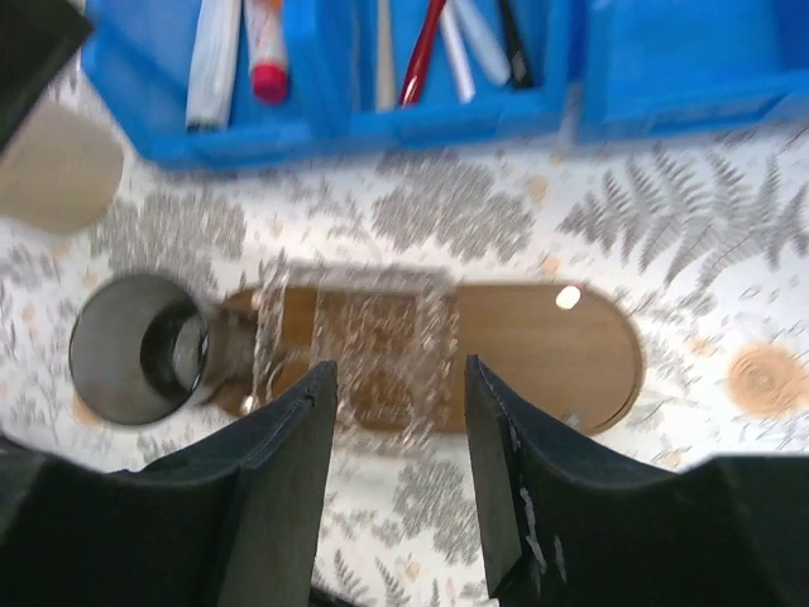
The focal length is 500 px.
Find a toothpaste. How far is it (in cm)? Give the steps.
Position in the image: (211, 79)
Endpoints: (192, 61), (235, 66)
Size in the image = sqrt((235 - 192)^2 + (66 - 61)^2) = 43 px
Real size ≈ 3.6 cm
Distance = focal length * real size / size in the image = 500 * 3.6 / 43 = 41.9 cm
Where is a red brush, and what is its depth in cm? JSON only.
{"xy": [422, 53], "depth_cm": 37.0}
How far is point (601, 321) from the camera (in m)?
0.31
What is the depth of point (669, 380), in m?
0.33
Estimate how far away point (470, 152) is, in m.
0.37
